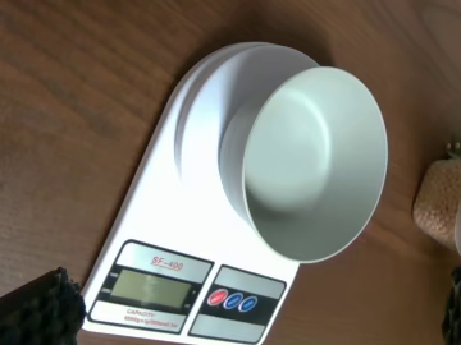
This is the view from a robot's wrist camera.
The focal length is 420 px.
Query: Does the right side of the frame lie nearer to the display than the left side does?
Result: no
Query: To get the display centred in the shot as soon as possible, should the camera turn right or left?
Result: left
